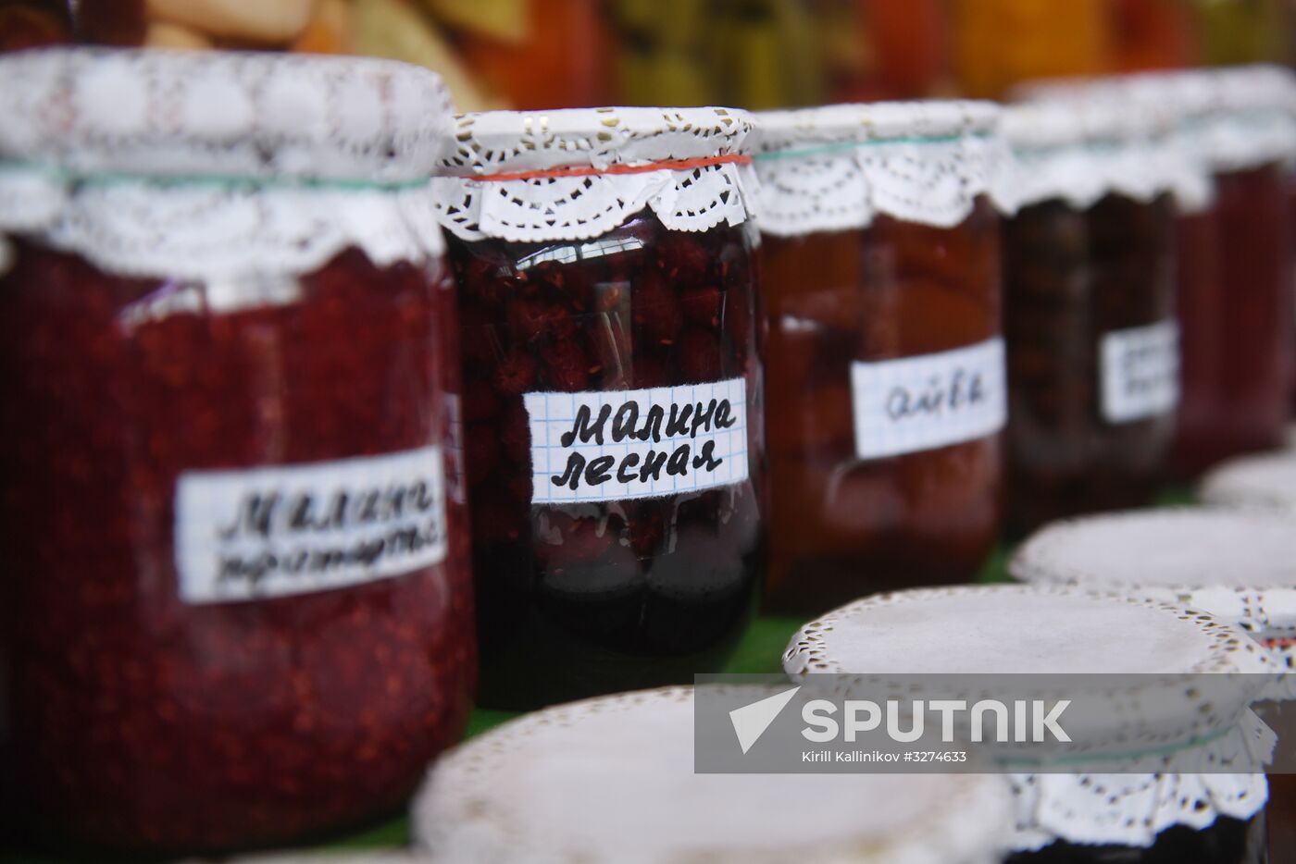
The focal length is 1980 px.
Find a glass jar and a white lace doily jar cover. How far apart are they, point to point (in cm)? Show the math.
Glass jar: at (609, 394), depth ≈ 46.9 cm
White lace doily jar cover: at (1078, 652), depth ≈ 46.3 cm
Difference across the image ≈ 12.6 cm
Depth difference = 46.9 - 46.3 = 0.6 cm
Straight-line distance = sqrt(difference across the image^2 + depth difference^2) = sqrt(12.6^2 + 0.6^2) = 12.6 cm
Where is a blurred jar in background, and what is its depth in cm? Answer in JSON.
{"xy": [880, 346], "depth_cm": 56.1}
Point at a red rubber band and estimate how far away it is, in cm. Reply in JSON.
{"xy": [616, 168], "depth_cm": 46.5}
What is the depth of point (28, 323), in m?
0.392
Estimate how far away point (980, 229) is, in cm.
58.6
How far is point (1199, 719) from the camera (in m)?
0.427
